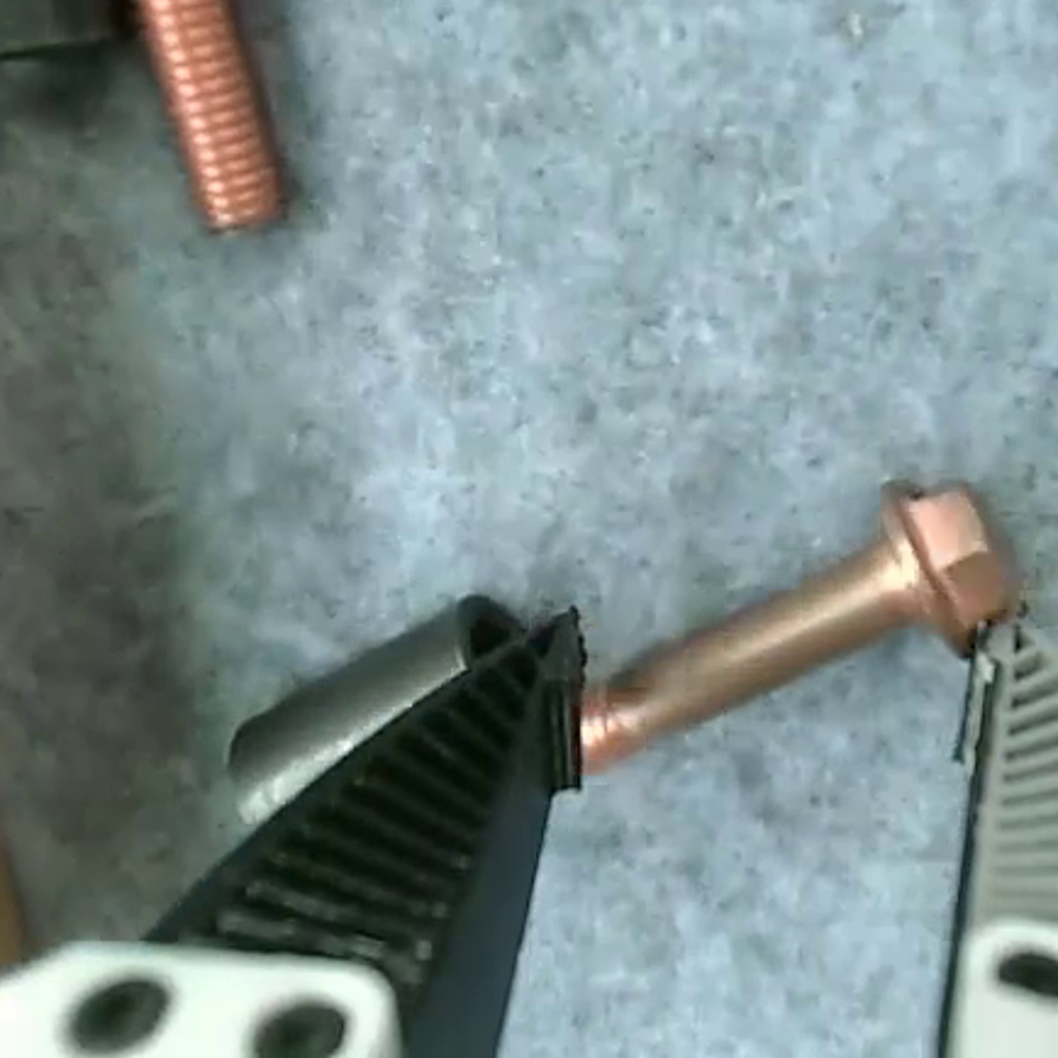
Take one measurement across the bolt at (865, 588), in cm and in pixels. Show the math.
Actual span ≈ 4.5 cm
Edge pixels: (629, 664), (1001, 545)
Apparent span = √((1001 - 629)² + (664 - 545)²) = 391 px
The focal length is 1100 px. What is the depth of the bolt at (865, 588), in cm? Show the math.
Depth = focal length · actual span / apparent span = 1100 · 4.5 / 391 = 12.7 cm
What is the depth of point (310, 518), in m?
0.131
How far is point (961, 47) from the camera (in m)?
0.107
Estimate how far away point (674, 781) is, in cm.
14.1
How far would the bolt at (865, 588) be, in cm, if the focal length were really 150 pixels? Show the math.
Depth = focal length · actual span / apparent span = 150 · 4.5 / 391 = 1.7 cm
